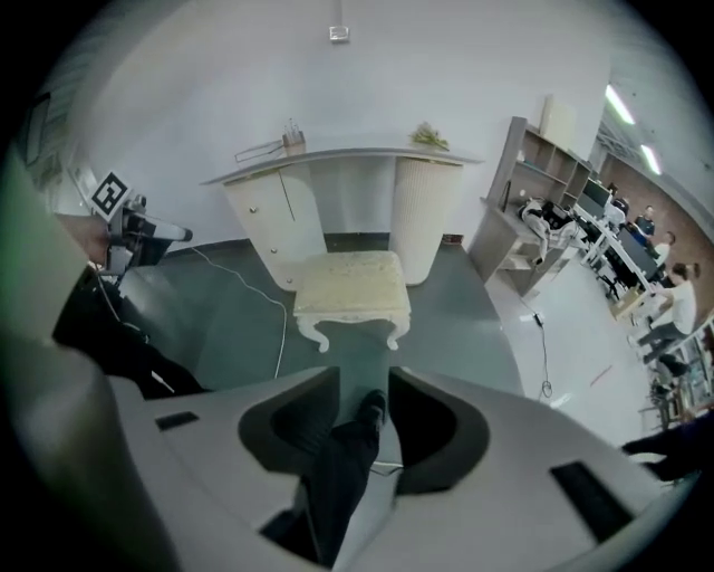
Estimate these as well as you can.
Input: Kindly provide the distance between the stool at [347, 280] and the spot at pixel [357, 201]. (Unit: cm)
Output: 81.1
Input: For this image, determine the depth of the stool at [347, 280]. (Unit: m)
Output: 0.538
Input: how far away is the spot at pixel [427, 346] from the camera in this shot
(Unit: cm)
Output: 81.5
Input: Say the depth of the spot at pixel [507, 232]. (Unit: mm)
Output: 876
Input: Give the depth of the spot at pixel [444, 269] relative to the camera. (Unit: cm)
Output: 117.4
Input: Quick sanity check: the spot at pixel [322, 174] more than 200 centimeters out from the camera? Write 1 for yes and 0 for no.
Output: 0
